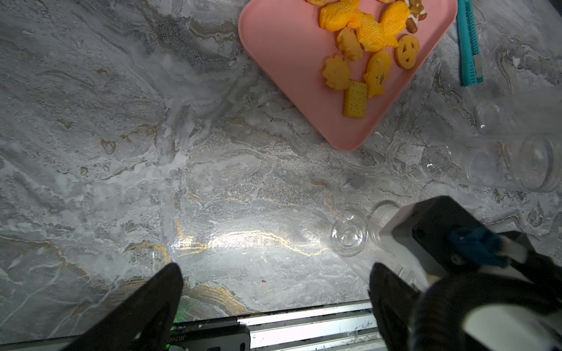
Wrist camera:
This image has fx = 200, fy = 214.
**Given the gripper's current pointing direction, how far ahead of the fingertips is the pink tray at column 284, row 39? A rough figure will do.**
Approximately 23 centimeters

